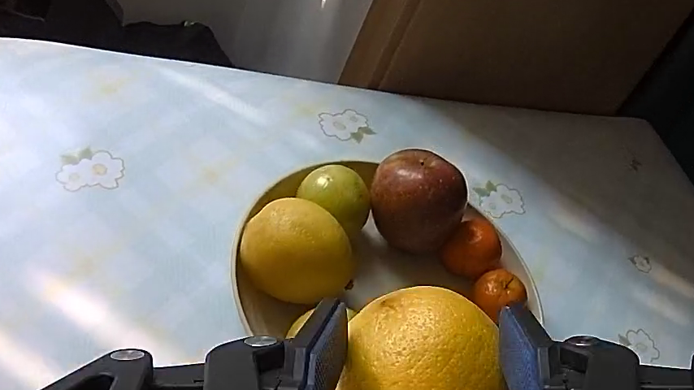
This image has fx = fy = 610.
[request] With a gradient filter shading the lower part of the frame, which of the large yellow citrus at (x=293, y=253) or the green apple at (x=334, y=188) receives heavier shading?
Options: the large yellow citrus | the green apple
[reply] the large yellow citrus
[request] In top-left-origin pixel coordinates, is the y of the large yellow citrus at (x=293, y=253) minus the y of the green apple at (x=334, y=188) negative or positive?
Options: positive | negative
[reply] positive
